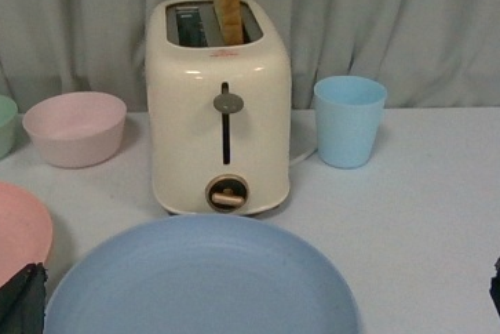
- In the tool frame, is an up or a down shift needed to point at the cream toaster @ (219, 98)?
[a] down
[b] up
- a
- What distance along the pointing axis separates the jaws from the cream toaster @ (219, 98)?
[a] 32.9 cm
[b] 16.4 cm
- a
